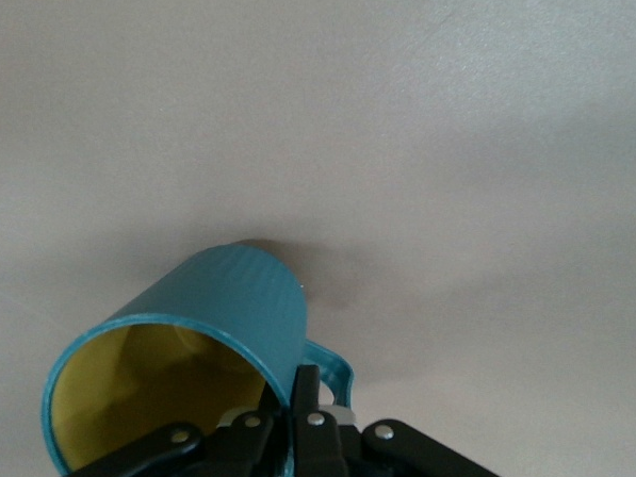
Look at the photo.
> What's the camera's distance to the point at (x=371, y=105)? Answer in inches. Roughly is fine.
~8 inches
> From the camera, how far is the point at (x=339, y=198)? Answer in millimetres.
~212 millimetres
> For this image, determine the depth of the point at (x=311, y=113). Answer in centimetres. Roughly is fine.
~20 centimetres
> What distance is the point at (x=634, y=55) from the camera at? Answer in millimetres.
~189 millimetres
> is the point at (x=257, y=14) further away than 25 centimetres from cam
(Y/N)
N
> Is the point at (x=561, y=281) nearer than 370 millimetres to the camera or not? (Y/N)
Y
